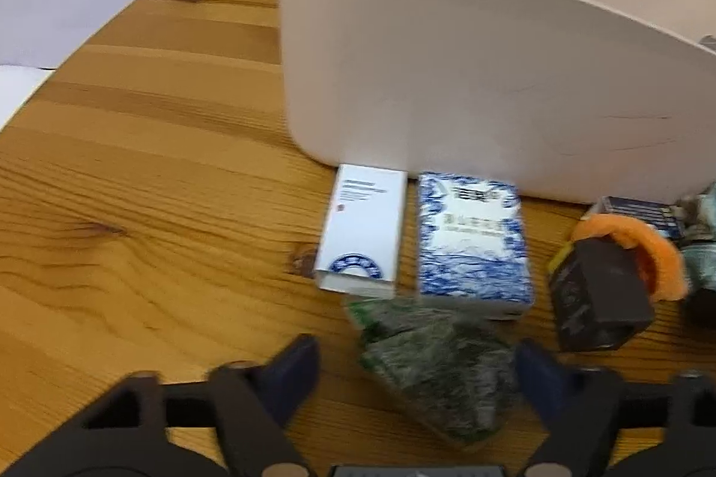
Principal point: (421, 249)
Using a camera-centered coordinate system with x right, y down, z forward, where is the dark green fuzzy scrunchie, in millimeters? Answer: (8, 43, 143)
